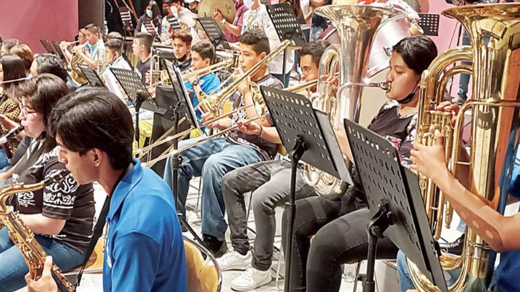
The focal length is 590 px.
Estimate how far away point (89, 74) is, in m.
4.96
